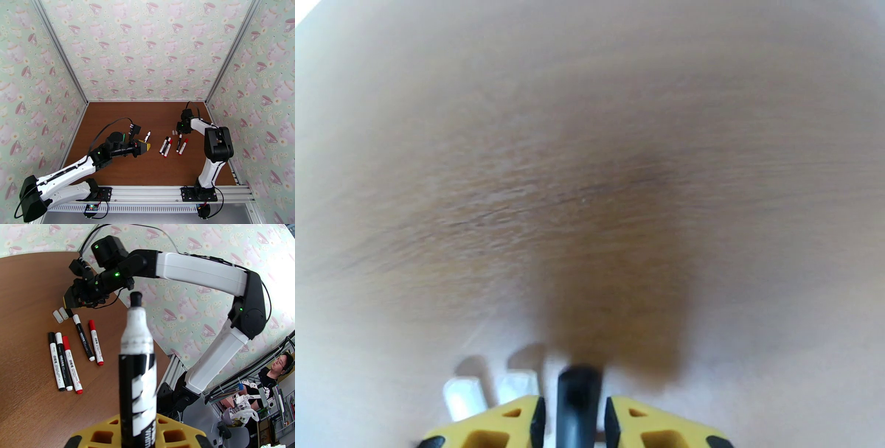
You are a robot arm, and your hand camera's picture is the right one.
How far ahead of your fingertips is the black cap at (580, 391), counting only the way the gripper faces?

Roughly 0.3in ahead of the tips.

